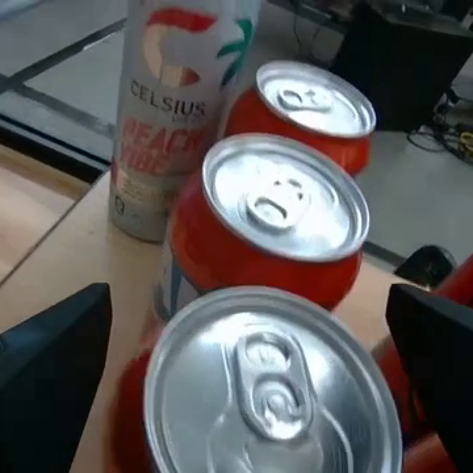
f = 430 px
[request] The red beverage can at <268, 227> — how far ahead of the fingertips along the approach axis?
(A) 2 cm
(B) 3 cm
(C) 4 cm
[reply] (A) 2 cm
